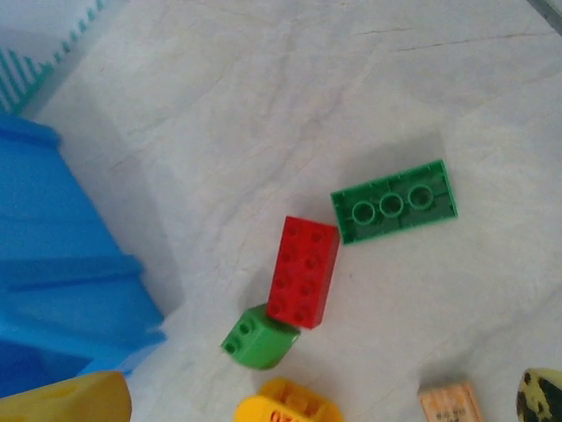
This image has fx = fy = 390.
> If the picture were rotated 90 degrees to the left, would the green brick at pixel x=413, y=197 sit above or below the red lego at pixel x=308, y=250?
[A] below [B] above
[B] above
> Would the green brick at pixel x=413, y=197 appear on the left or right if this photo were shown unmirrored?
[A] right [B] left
[A] right
